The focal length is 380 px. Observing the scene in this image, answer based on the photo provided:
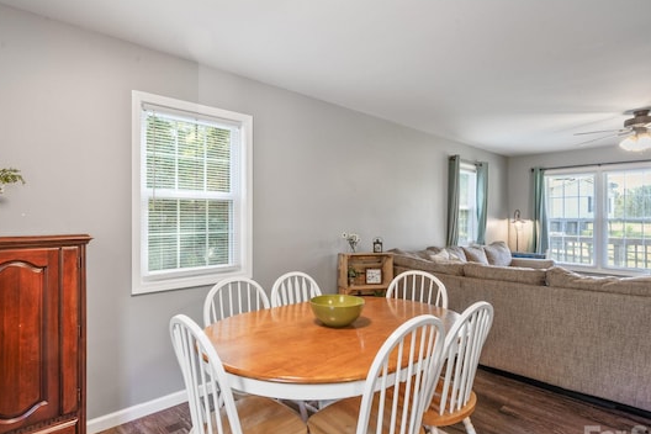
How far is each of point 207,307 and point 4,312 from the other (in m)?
0.93

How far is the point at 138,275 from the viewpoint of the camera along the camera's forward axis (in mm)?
2498

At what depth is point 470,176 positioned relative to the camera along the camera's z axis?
6093 millimetres

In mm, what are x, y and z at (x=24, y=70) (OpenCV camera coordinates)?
(-1696, -817, 2136)

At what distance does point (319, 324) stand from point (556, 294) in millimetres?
1958

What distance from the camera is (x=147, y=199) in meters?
2.62

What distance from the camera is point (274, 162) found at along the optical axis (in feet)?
10.9

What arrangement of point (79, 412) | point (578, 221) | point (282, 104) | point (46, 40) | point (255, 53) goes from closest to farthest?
point (79, 412) < point (46, 40) < point (255, 53) < point (282, 104) < point (578, 221)

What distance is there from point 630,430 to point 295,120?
336cm

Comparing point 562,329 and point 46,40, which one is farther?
point 562,329

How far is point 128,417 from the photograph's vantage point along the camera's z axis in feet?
7.97

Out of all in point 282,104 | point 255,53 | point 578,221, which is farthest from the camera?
point 578,221

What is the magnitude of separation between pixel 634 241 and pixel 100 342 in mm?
7056

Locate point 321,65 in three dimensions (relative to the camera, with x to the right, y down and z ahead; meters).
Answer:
(-0.04, -1.14, 2.95)

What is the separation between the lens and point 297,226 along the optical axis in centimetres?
350

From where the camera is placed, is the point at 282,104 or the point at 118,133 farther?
the point at 282,104

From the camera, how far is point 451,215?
17.9ft

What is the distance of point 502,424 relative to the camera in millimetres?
2449

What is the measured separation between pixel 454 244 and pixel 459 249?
313 millimetres

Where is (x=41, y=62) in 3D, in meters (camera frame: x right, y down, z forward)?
(-1.64, -0.89, 2.20)

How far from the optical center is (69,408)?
179 cm

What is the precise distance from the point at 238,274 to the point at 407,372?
6.15 ft

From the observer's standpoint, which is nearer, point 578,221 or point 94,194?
point 94,194
